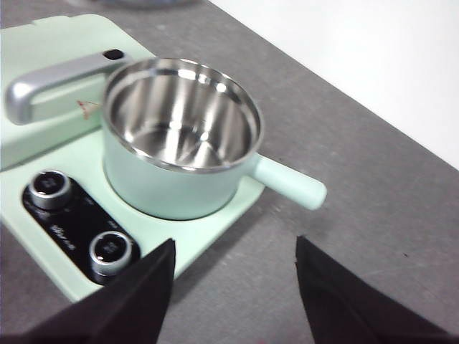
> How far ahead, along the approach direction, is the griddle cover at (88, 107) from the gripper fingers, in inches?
The griddle cover at (88, 107) lies ahead of the gripper tips, along the gripper axis, by 9.8in.
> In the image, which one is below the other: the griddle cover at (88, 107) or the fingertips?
The fingertips appear below the griddle cover at (88, 107) in the image.
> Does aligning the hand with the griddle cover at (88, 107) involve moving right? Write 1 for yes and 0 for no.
0
